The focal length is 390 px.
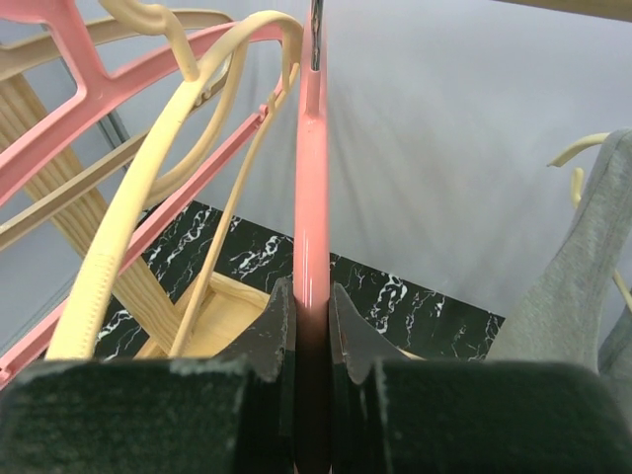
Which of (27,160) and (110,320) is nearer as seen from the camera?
(27,160)

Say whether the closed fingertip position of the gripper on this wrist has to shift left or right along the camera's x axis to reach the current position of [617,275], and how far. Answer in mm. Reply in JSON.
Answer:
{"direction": "right", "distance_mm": 186}

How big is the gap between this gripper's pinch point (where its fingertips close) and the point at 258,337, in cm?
6.0

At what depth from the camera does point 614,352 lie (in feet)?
0.81

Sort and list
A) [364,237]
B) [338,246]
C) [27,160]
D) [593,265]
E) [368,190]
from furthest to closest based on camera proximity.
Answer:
[338,246]
[364,237]
[368,190]
[593,265]
[27,160]

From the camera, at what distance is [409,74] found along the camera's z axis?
39.5 cm

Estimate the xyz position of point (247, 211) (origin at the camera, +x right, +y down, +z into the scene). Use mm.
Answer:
(-139, -56, 741)

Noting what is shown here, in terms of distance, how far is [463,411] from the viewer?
3.1 centimetres

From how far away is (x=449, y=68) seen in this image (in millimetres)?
372

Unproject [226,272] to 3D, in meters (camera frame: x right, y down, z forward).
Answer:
(-0.167, 0.055, 0.695)

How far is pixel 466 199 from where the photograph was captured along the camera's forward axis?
48.4cm

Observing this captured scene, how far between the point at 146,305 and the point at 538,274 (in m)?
0.52

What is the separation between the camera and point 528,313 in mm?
316

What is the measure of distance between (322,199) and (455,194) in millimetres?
393

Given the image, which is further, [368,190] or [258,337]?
[368,190]

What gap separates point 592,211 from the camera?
24.9 centimetres

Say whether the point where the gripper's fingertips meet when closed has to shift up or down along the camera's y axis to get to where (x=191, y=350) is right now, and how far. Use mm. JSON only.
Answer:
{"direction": "down", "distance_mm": 150}

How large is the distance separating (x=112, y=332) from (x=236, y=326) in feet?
0.67

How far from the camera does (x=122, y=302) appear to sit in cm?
45.1

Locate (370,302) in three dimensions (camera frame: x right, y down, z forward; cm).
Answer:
(8.6, 10.4, 65.5)

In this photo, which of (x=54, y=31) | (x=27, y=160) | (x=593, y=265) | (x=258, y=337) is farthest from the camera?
(x=593, y=265)

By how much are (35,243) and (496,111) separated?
72.9 cm

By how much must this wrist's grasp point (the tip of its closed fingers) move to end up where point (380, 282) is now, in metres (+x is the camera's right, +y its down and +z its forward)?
(0.108, 0.053, 0.527)

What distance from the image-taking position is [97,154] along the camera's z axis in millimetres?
697

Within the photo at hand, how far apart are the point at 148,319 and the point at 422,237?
1.298 ft

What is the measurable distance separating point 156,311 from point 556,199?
502 millimetres
